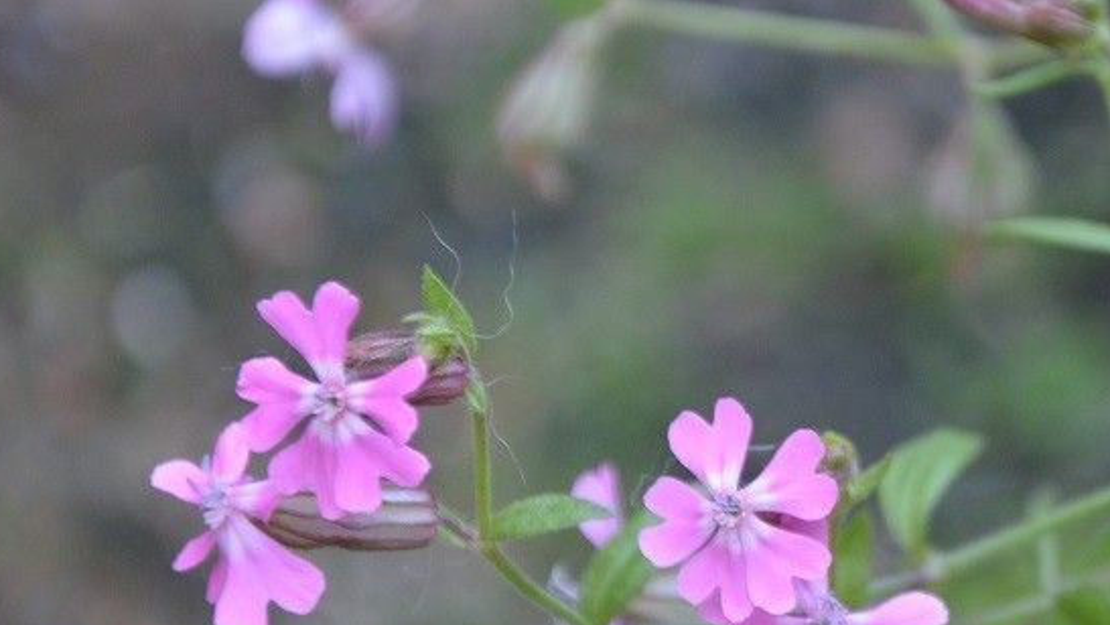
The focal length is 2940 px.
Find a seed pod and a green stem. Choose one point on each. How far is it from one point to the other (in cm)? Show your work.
Seed pod: at (362, 528), depth ~ 21.4 cm
Green stem: at (1090, 504), depth ~ 23.7 cm
Offset across the image ~ 5.5 cm
Depth offset = 23.7 - 21.4 = 2.3 cm
Distance = sqrt(offset across the image**2 + depth offset**2) = sqrt(5.5**2 + 2.3**2) = 6.0 cm
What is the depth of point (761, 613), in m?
0.208
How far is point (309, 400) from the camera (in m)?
0.206
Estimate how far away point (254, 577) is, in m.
0.215
